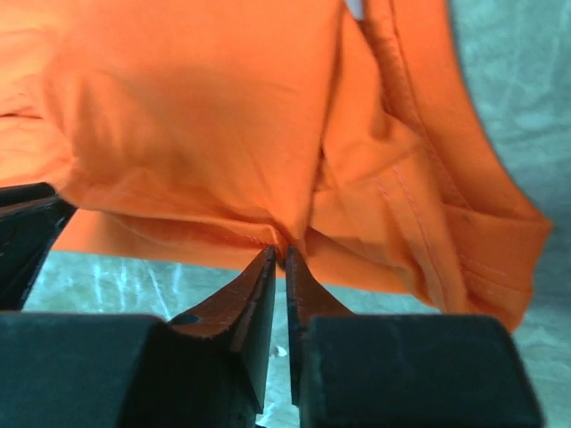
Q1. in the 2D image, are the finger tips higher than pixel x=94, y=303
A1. Yes.

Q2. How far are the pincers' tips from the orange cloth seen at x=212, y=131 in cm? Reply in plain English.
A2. Distance from the claw tips to the orange cloth seen at x=212, y=131 is estimated at 6.3cm.

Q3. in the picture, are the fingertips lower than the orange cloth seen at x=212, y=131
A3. Yes.

